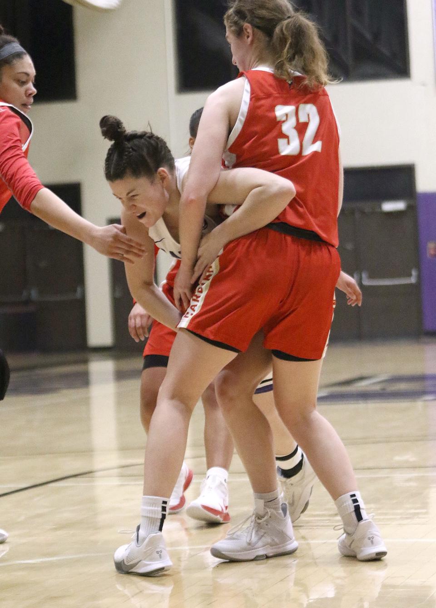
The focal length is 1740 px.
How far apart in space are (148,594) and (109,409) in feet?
29.7

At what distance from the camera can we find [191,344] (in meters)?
4.73

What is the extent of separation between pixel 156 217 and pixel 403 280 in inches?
946

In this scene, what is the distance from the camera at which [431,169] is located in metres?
28.1

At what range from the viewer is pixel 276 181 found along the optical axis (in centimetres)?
463

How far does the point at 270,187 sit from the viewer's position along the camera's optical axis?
4613mm

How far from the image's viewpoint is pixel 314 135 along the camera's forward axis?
4828 millimetres

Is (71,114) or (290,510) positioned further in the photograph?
(71,114)

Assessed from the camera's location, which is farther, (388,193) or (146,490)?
(388,193)

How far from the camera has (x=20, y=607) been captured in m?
4.36

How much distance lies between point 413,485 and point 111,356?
21497mm

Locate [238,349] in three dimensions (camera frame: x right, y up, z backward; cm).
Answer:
(5, -12, -470)

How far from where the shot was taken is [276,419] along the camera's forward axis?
19.7ft

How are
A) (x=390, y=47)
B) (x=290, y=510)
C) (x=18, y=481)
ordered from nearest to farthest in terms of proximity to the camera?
(x=290, y=510) < (x=18, y=481) < (x=390, y=47)

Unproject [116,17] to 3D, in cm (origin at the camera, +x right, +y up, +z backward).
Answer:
(-169, 479, -2922)

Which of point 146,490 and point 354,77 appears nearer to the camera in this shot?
point 146,490

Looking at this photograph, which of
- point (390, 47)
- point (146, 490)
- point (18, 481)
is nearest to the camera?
point (146, 490)

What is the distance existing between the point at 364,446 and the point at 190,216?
4.31 metres

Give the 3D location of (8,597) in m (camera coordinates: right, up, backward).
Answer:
(-0.55, -0.76, -4.55)

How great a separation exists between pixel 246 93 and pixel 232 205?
1.07 ft

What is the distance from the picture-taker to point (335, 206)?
5.04 m

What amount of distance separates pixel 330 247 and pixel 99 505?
220 centimetres

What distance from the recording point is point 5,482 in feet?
26.0
